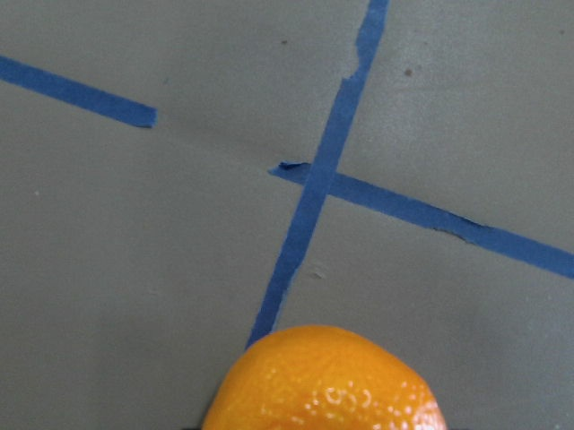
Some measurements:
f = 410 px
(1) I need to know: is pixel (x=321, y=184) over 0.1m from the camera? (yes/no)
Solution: Yes.
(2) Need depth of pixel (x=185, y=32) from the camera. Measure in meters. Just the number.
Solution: 0.176
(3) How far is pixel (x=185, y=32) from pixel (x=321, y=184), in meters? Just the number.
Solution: 0.087
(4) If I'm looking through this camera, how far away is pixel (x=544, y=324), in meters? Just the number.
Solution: 0.161
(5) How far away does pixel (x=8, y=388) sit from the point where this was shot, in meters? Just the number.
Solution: 0.151
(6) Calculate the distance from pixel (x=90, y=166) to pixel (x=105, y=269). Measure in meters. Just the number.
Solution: 0.042
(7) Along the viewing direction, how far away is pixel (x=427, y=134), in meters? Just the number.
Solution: 0.172
